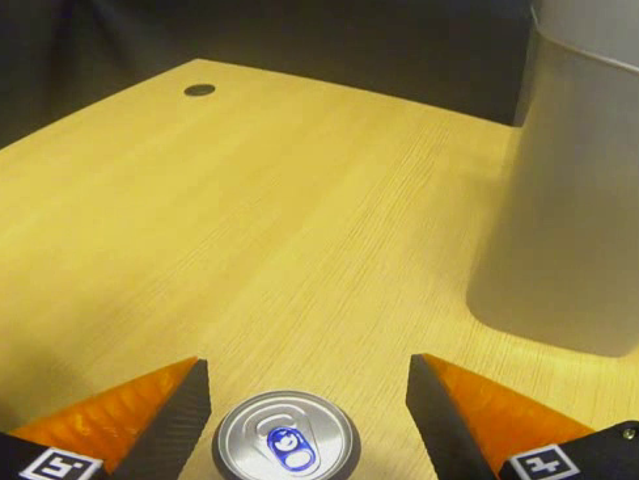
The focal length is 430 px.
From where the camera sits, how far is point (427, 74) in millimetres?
591

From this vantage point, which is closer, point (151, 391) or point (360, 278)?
point (151, 391)

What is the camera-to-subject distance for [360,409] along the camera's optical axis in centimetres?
25.2

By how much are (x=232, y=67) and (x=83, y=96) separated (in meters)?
0.40

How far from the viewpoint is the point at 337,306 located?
0.32 m

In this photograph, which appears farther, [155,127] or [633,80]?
[155,127]

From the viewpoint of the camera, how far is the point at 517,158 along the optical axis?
23.2cm

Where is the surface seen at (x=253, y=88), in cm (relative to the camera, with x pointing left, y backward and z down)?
(10.5, -61.5, -26.9)

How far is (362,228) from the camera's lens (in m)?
0.38

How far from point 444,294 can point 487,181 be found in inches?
7.57

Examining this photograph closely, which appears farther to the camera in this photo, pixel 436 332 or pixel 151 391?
pixel 436 332

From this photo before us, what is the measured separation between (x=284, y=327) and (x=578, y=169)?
225 millimetres

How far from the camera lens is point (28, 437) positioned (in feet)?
0.26

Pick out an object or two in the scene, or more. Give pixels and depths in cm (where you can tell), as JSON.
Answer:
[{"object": "grey plastic garbage bin", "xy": [623, 189], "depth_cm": 18.2}, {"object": "silver aluminium pop can", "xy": [286, 445]}, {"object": "light wooden desktop", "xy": [220, 215], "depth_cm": 38.6}]

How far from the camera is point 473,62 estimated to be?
545 mm

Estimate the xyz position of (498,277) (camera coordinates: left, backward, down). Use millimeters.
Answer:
(-122, -269, 32)

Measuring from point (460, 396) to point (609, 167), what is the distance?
0.16 metres

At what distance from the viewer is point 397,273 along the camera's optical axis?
0.34m
